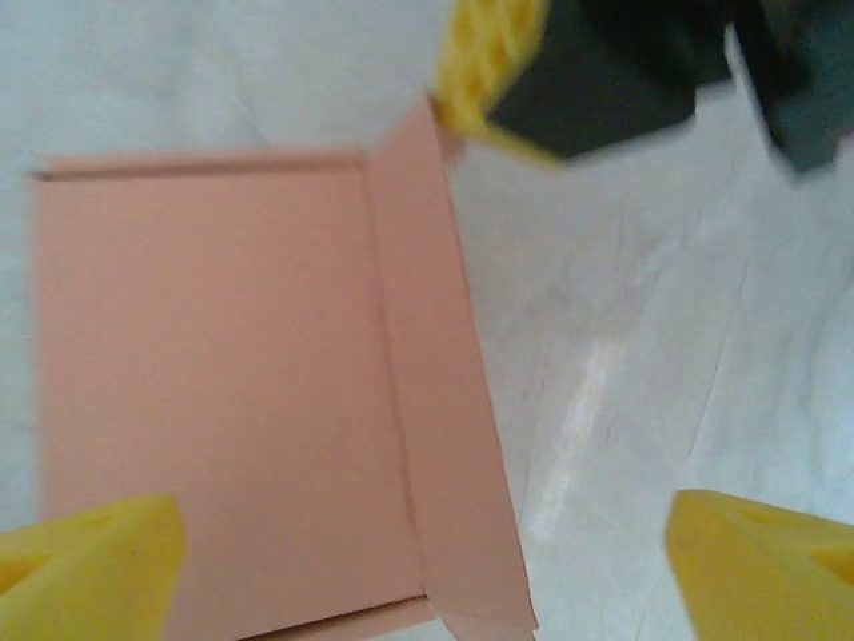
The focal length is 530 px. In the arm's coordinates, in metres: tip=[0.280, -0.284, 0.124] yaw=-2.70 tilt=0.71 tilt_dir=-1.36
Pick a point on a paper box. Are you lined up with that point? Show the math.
Paper box: at (259, 353)
Spot straight below the gripper: (376, 489)
Error right in the picture ≈ -0.038 m
Error up in the picture ≈ 0.041 m
Picture right, in the arm's axes = (cos(yaw), sin(yaw)) = (cos(-2.70), sin(-2.70)) = (-0.904, -0.427)
Picture up, in the arm's axes = (-sin(yaw), cos(yaw)) = (0.427, -0.904)
Move = error right × picture right + error up × picture up = -0.038 × (-0.904, -0.427) + 0.041 × (0.427, -0.904) = (0.052, -0.021) m
Goal = tip + move = (0.280, -0.284) + (0.052, -0.021) = (0.332, -0.305) m
Length of the move = √(0.052² + (-0.021)²) = 0.056 m
Lined up (within 0.02 m)? 0.056 ≥ 0.02, so no
